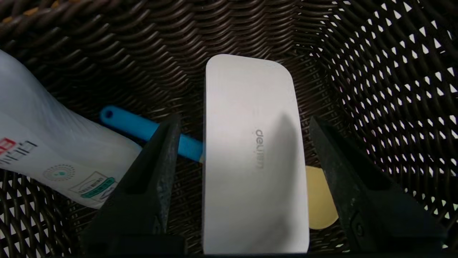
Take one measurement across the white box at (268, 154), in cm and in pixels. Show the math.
True span ~ 5.7 cm
Edges: (205, 154), (303, 154)
Apparent span = 303 - 205 = 98 px
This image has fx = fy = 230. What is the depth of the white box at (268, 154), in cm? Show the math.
Distance from the camera = focal length * true span / apparent span = 230 * 5.7 / 98 = 13.4 cm
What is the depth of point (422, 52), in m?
0.119
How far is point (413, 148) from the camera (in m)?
0.140
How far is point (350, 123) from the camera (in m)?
0.180
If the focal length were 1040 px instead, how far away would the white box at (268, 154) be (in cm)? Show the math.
Distance from the camera = focal length * true span / apparent span = 1040 * 5.7 / 98 = 60.5 cm
